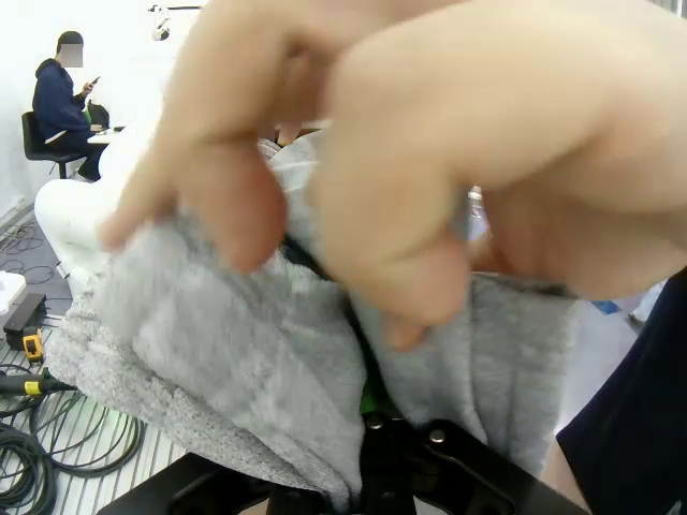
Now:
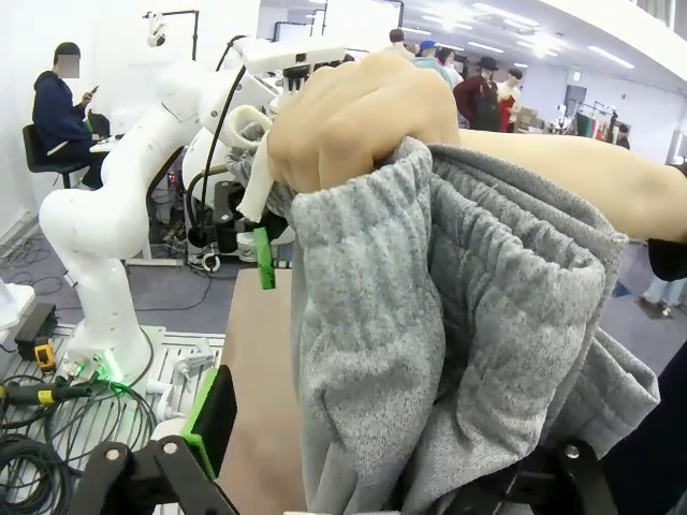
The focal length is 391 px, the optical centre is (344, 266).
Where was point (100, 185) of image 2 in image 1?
[97, 177]
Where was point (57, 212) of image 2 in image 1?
[52, 203]
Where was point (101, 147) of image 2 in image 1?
[99, 138]
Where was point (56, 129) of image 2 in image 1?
[55, 118]
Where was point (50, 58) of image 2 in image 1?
[54, 46]
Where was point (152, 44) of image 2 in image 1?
[156, 38]
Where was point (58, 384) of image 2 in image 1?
[45, 376]
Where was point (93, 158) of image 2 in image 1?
[91, 149]
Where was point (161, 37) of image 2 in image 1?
[165, 31]
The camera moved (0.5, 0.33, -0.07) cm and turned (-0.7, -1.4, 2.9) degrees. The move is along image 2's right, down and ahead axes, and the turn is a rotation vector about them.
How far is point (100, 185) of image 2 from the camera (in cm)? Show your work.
Match in image 1: (97, 177)
Lens distortion: too large to triangulate
Depth ≈ 236.5 cm
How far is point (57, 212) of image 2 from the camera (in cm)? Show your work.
Match in image 1: (52, 203)
Lens distortion: too large to triangulate
Depth ≈ 55.3 cm
